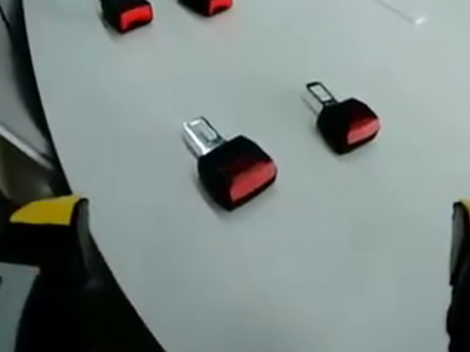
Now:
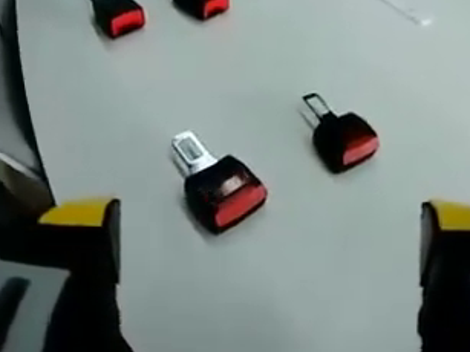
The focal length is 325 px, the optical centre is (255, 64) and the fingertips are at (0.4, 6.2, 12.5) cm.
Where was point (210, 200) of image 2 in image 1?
[224, 176]
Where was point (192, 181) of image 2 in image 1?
[205, 160]
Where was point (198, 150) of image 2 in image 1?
[209, 133]
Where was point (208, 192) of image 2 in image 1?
[222, 168]
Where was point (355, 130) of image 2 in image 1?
[357, 113]
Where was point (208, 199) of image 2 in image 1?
[223, 175]
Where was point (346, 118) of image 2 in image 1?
[348, 103]
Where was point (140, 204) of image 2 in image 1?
[153, 184]
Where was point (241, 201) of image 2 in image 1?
[253, 177]
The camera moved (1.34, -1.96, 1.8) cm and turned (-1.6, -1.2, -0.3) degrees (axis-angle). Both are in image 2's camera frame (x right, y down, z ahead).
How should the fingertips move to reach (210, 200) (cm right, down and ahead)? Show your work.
In image 1: (224, 176)
Lens distortion: too large to triangulate
Depth ≈ 20.9 cm
Right of the camera ≈ -3.1 cm
Down from the camera ≈ 9.4 cm
Offset = (right, down, depth) − fingertips = (-3.1, 9.4, 20.9) − (0.4, 6.2, 12.5) = (-3.5, 3.2, 8.4) cm
Between the fingers? no
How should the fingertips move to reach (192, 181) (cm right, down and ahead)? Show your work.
In image 1: (205, 160)
Lens distortion: too large to triangulate
Depth ≈ 22.5 cm
Right of the camera ≈ -4.6 cm
Down from the camera ≈ 8.6 cm
Offset = (right, down, depth) − fingertips = (-4.6, 8.6, 22.5) − (0.4, 6.2, 12.5) = (-5.0, 2.4, 10.0) cm
Between the fingers? no
